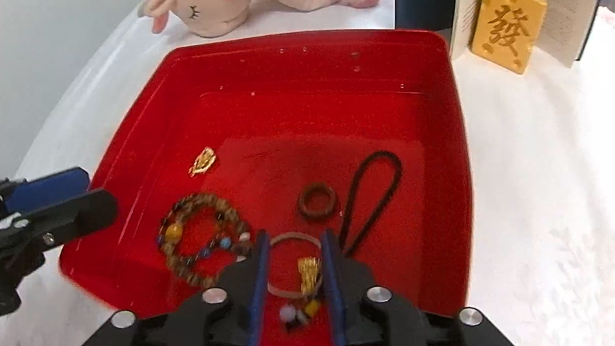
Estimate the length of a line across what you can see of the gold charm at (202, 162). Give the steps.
Actual span ≈ 3.1 cm
Edges: (191, 176), (213, 150)
Apparent span = √((213 − 191)² + (176 − 150)²) = 34 px
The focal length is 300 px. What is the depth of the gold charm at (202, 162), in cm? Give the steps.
Distance from the camera = focal length × actual span ÷ apparent span = 300 × 3.1 ÷ 34 = 27.4 cm
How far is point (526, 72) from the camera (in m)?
0.240
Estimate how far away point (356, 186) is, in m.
0.217
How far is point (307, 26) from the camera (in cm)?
34.9
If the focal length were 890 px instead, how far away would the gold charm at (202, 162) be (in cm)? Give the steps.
Distance from the camera = focal length × actual span ÷ apparent span = 890 × 3.1 ÷ 34 = 81.1 cm
